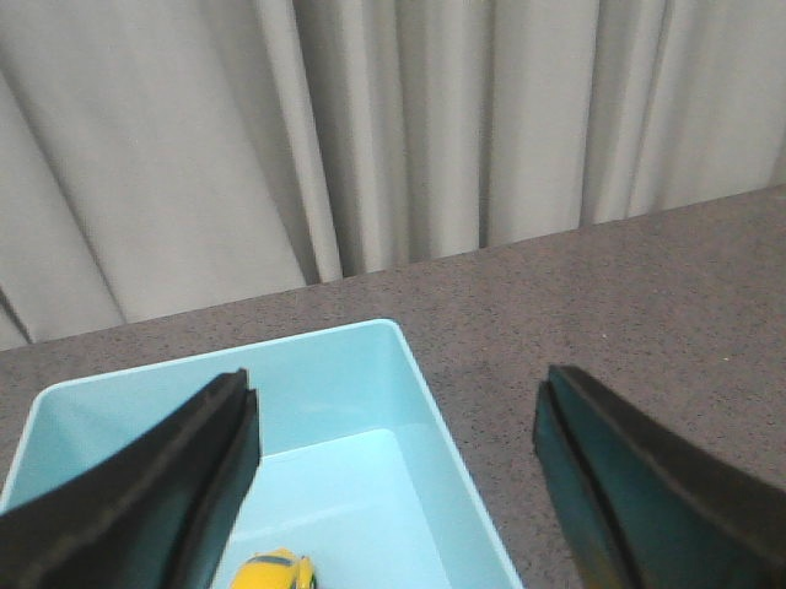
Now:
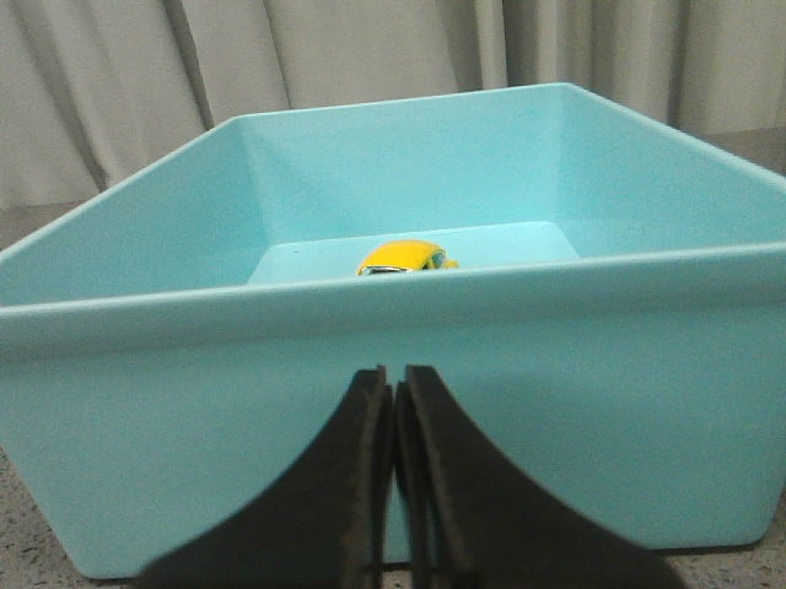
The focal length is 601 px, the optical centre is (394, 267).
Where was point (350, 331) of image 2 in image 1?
out of view
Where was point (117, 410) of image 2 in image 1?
out of view
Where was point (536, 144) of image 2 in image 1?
[370, 368]
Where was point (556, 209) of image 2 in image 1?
[392, 418]
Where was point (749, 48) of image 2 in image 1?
[550, 165]
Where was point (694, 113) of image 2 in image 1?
[505, 216]
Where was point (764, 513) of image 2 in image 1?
out of view
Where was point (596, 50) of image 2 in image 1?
[417, 167]
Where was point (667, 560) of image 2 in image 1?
out of view
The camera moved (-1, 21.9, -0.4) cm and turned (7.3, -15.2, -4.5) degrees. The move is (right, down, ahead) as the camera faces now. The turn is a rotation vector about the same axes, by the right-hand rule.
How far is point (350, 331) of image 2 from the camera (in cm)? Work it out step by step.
In image 1: out of view, so can't triangulate
Depth ≈ 14.3 cm
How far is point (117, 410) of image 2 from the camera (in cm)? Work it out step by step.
In image 1: out of view, so can't triangulate
Depth ≈ 15.3 cm
